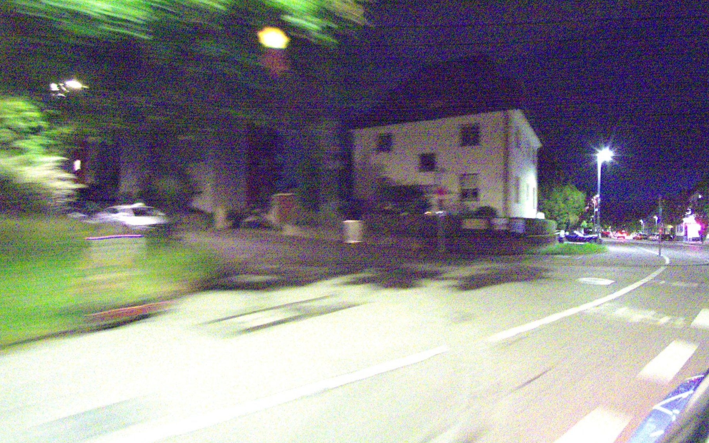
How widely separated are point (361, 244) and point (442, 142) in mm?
7692

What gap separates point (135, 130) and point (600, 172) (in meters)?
27.4

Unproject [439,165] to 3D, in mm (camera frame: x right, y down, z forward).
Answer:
(4847, -3081, 22069)

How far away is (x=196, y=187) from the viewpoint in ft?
114

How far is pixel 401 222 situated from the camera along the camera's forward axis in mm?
18442

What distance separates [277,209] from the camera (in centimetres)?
3013

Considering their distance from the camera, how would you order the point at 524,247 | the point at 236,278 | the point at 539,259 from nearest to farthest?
the point at 236,278, the point at 539,259, the point at 524,247

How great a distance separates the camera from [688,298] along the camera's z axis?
780 cm

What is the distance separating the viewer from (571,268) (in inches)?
497

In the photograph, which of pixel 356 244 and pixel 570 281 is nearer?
pixel 570 281

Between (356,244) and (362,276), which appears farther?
(356,244)

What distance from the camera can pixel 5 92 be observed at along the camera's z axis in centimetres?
850

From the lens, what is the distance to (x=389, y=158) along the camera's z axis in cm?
2377

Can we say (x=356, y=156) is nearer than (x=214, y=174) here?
Yes

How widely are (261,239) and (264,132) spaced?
21.2 metres

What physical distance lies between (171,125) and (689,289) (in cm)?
1234

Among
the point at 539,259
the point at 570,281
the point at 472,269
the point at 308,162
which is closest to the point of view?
the point at 570,281

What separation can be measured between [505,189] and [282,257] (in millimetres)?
12952

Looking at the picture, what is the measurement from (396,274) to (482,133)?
1372 cm

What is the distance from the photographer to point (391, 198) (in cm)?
1953

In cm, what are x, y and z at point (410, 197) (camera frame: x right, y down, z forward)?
(280, -116, 1946)

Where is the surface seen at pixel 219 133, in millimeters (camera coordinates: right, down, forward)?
(-11919, -7451, 34207)

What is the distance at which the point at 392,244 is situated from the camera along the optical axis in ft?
61.0
